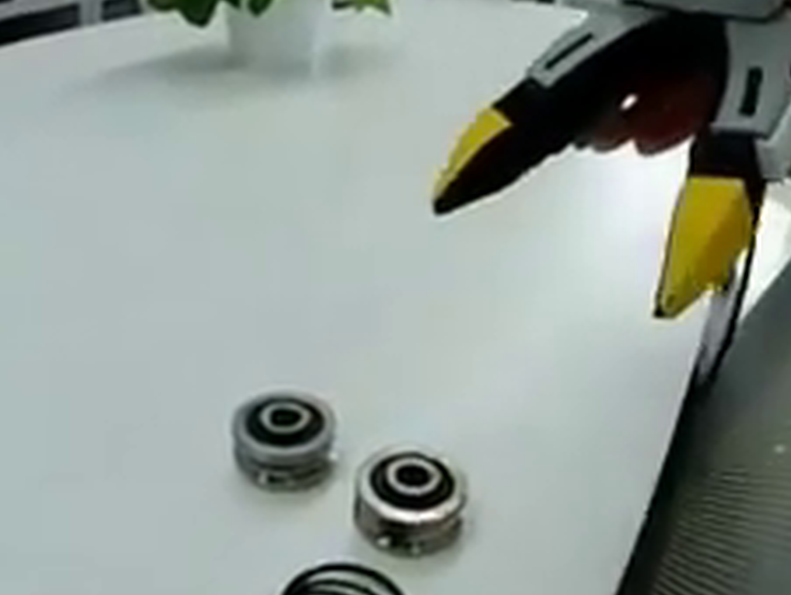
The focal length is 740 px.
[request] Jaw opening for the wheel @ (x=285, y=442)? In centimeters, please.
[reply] It measures about 4.1 centimeters.
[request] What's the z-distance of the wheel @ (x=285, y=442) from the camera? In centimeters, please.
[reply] Depth: 28.7 centimeters.
